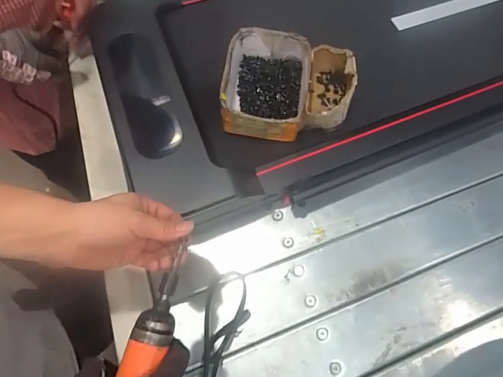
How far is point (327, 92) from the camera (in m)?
0.606
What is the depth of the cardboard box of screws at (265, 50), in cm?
64.1
